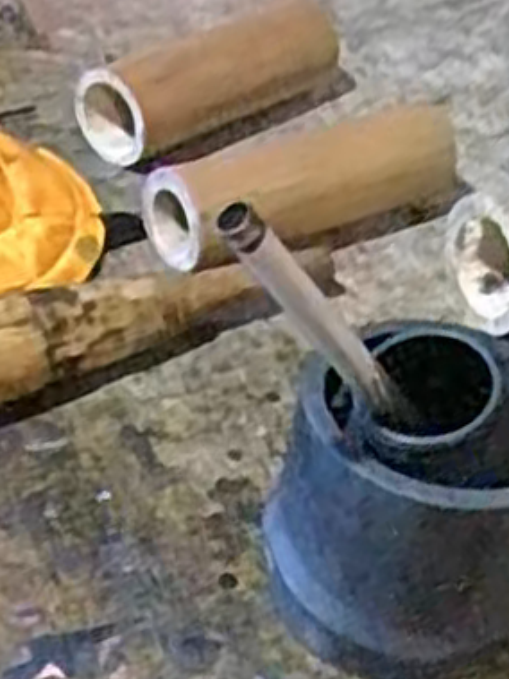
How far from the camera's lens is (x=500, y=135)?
0.812m

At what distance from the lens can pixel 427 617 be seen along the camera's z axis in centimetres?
43.5

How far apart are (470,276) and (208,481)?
0.203m

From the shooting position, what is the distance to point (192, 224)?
63.7cm

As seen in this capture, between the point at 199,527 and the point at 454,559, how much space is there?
0.427ft

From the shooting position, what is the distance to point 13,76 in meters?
0.815

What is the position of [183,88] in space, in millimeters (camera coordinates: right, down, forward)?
(-41, -142, 717)

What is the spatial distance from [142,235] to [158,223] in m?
0.027

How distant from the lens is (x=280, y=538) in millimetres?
474

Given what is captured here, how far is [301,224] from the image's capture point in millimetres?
664

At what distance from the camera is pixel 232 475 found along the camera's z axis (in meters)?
0.541

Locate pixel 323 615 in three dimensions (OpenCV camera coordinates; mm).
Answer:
(25, 102, 448)

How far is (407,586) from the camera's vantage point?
429 mm

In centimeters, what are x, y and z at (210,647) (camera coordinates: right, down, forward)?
(-1.7, 12.0, 46.9)

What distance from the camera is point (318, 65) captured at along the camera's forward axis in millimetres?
798
